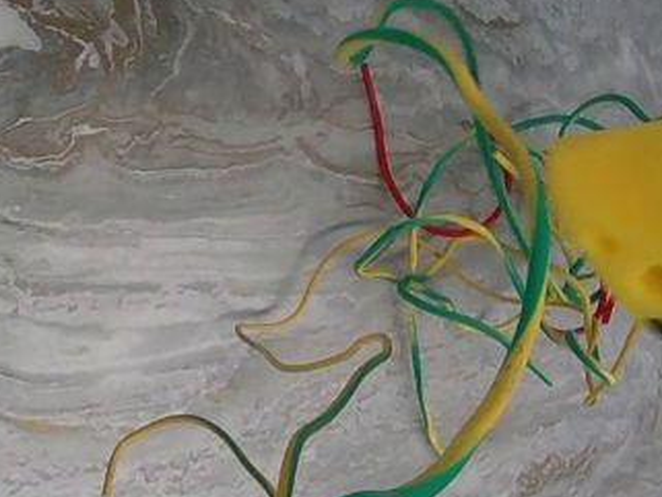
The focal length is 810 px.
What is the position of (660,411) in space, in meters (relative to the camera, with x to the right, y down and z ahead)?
(0.156, 0.078, 0.395)

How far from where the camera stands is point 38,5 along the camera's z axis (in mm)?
233

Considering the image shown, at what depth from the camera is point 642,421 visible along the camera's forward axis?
38.5cm

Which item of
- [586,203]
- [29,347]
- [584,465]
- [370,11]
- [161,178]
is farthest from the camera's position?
[584,465]

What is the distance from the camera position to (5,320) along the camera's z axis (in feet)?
0.710

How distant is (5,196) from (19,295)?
28 millimetres

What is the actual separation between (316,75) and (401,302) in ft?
0.290

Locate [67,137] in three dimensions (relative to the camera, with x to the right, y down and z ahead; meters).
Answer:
(-0.078, -0.033, 0.234)

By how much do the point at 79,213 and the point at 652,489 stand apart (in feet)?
0.972

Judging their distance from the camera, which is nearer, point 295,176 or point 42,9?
point 42,9

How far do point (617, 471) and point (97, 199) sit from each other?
26.5 centimetres

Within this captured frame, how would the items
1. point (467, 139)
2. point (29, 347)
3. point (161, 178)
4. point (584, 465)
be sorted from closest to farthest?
point (29, 347), point (161, 178), point (467, 139), point (584, 465)

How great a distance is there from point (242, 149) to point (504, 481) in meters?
0.170

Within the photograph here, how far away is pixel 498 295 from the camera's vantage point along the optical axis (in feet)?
1.093

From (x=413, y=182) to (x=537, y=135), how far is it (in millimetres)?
78

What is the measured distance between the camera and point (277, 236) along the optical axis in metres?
0.275

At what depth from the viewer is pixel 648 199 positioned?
0.499ft

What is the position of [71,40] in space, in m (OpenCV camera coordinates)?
(-0.078, -0.062, 0.238)

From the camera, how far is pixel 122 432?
233 mm

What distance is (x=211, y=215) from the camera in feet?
0.852

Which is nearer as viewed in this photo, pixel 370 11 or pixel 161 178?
pixel 161 178

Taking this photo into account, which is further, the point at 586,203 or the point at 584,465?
the point at 584,465

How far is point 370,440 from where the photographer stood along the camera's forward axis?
0.288 m
